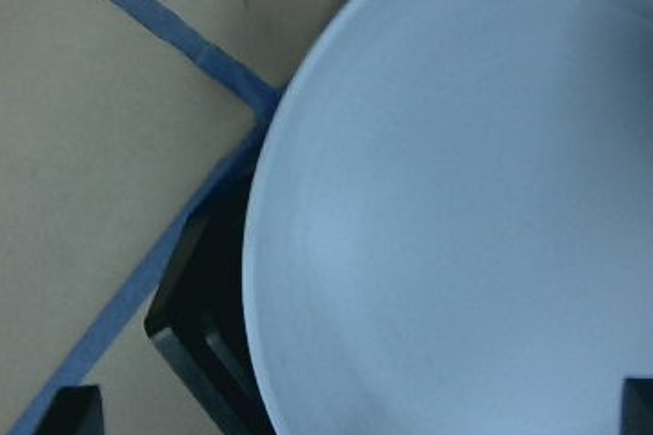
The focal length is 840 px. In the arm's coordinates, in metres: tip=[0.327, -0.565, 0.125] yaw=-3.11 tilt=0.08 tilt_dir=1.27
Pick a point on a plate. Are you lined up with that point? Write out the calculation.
Plate: at (562, 166)
Where the gripper would land: (343, 237)
Error right in the picture ≈ 0.069 m
Error up in the picture ≈ 0.015 m
Picture right, in the arm's axes = (cos(yaw), sin(yaw)) = (cos(-3.11), sin(-3.11)) = (-1.000, -0.032)
Picture up, in the arm's axes = (-sin(yaw), cos(yaw)) = (0.032, -1.000)
Move = error right * picture right + error up * picture up = 0.069 * (-1.000, -0.032) + 0.015 * (0.032, -1.000) = (-0.069, -0.017) m
Target = tip + move = (0.327, -0.565) + (-0.069, -0.017) = (0.258, -0.582) m
Distance to move = sqrt((-0.069)^2 + (-0.017)^2) = 0.071 m
Lined up (within 0.02 m)? 0.071 >= 0.02, so no
